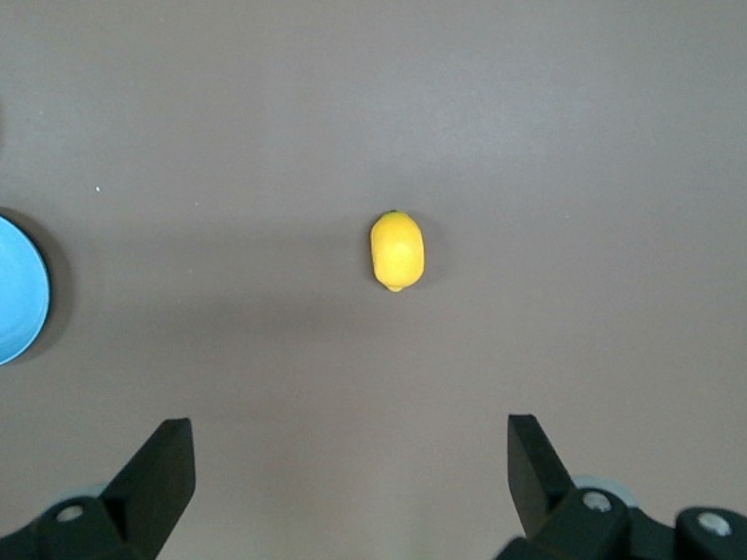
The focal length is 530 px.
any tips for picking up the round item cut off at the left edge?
Shift left until it's fully in view, then grip it gently by the rim.
How far must you still advance to be level with the lemon at (396, 248)? Use millimetres. No need to be exact. Number only.
420
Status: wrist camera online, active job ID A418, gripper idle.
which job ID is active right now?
A418
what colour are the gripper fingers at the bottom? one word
Black
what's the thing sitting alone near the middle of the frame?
a lemon
